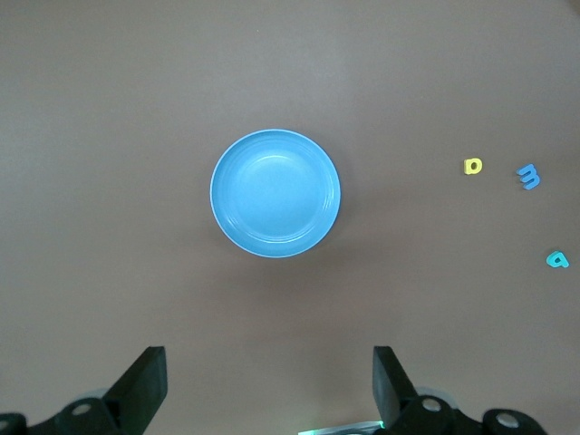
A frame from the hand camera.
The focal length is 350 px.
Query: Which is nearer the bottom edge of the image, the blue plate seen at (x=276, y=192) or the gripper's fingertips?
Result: The gripper's fingertips
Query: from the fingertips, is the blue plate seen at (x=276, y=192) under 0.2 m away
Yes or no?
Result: No
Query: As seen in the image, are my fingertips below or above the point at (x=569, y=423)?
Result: Above
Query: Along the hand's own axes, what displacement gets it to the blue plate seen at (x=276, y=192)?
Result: Left: 0.015 m, then up: 0.073 m, then forward: 0.390 m
